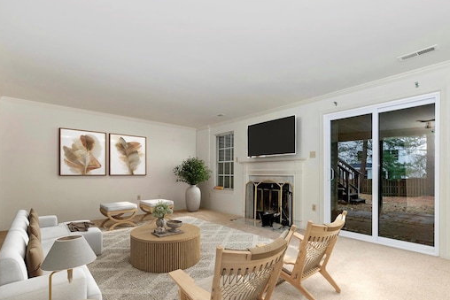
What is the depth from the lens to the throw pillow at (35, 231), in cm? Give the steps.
Edge pixels: (30, 220), (40, 241)
True size across the view ≈ 22.5 cm
Size in pixels = √((40 − 30)² + (241 − 220)²) = 23 px
Focal length ≈ 250 px
Depth = focal length × true size / size in pixels = 250 × 22.5 / 23 = 244.6 cm
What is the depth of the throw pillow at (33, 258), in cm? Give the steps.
Edge pixels: (33, 234), (30, 277)
True size across the view ≈ 30.5 cm
Size in pixels = √((33 − 30)² + (277 − 234)²) = 43 px
Depth = focal length × true size / size in pixels = 250 × 30.5 / 43 = 177.3 cm
